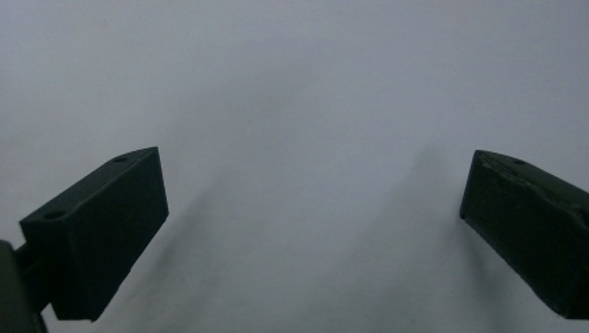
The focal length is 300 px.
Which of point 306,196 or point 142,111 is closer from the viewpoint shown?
point 306,196

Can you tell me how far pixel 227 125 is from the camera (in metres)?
0.129

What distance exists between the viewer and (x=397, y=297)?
0.319 feet

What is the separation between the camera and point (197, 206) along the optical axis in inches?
4.48

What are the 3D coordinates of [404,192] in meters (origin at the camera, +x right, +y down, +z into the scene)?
(0.041, 0.010, 0.113)

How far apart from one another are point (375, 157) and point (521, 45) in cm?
9.6

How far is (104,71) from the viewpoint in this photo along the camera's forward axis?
14.5 centimetres

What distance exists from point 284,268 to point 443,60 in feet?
0.388

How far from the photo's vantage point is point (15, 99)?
140mm

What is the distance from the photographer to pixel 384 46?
0.145 meters

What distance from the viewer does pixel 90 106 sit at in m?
0.136

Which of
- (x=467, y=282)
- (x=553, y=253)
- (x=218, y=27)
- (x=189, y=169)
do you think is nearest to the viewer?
(x=553, y=253)

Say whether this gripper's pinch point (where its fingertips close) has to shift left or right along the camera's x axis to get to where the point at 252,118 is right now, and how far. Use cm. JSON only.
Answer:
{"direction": "left", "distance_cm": 2.8}

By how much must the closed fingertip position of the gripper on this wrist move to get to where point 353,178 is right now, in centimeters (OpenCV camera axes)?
(1.3, 0.3, 0.5)

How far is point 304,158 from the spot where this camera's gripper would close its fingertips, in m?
0.012

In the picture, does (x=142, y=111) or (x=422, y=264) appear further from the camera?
(x=142, y=111)

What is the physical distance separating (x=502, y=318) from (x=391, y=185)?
0.054 m

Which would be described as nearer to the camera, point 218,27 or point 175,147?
point 175,147

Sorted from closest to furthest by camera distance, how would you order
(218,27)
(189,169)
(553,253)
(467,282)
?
(553,253) → (467,282) → (189,169) → (218,27)

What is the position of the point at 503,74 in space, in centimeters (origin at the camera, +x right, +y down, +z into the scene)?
(9.5, -4.2, 13.6)

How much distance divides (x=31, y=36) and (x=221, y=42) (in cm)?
10.3

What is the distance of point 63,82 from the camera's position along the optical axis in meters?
0.143

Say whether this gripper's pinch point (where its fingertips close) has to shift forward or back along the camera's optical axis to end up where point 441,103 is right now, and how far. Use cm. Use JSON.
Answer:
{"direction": "forward", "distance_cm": 1.9}

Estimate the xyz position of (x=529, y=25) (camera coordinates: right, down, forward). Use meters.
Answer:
(0.115, -0.069, 0.147)

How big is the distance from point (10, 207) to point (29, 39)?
0.315 feet

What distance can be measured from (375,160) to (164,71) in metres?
0.106

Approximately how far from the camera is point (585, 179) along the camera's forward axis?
0.367 feet
